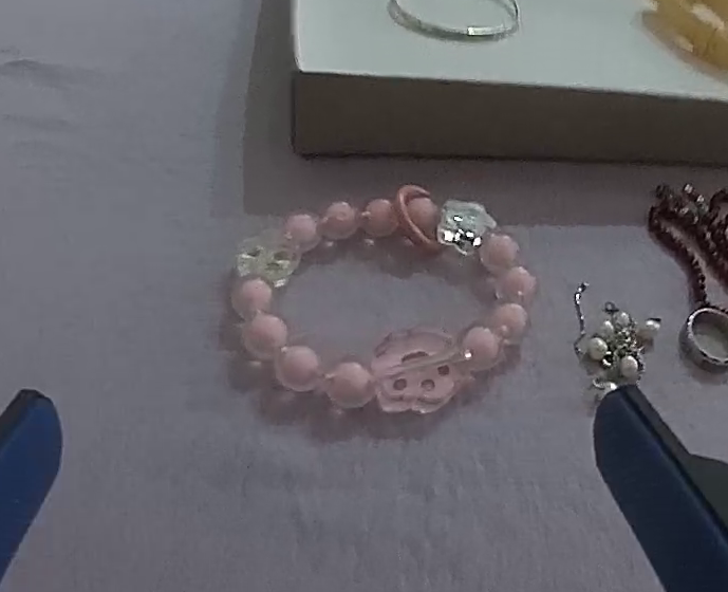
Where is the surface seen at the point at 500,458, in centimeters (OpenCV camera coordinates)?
(3.5, 4.2, 16.2)

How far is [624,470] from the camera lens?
0.328ft

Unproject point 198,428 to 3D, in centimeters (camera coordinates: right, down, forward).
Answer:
(-4.2, 3.5, 16.1)

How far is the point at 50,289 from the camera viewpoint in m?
0.184

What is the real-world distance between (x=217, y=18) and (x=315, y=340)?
20.1 cm

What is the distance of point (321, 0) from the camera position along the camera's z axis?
314 millimetres

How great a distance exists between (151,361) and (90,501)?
0.145 feet

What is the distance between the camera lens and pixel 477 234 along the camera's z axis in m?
0.204

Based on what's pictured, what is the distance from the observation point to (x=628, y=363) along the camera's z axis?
0.584 feet

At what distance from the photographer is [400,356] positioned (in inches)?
6.92

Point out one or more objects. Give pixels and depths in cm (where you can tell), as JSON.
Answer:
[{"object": "pearl-cluster earring", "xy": [617, 347], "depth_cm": 18.2}, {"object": "pink bead bracelet", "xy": [297, 367]}, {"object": "yellow bracelet", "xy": [701, 15]}, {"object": "thin silver bangle", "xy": [454, 10]}, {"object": "ring", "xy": [712, 341]}, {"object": "grey tray", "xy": [597, 135], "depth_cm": 22.9}]

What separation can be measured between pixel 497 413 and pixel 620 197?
0.356ft

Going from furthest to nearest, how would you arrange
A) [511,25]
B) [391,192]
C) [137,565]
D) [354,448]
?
[511,25]
[391,192]
[354,448]
[137,565]

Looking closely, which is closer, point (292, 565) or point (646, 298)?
point (292, 565)

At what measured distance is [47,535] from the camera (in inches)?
5.40

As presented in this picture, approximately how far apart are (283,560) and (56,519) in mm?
56

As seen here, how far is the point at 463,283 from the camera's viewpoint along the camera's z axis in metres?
0.196

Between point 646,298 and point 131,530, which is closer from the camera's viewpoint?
point 131,530
